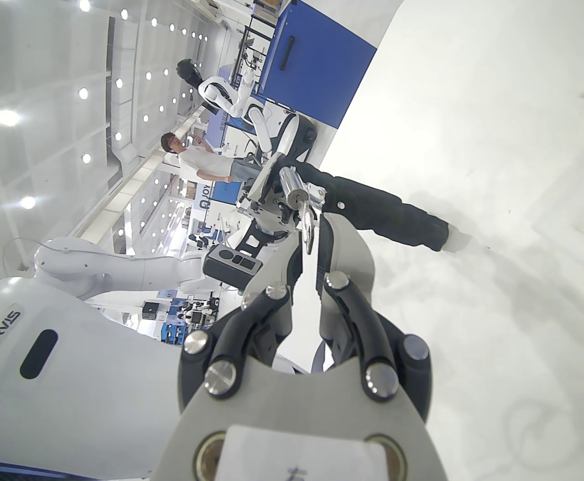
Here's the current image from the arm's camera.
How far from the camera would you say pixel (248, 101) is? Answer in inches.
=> approximately 79.7 inches
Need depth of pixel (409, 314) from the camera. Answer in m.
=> approximately 0.320 meters
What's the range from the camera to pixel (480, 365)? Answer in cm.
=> approximately 22.9 centimeters
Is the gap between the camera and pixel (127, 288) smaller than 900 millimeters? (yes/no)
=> yes
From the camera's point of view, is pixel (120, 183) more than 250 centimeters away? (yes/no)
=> yes
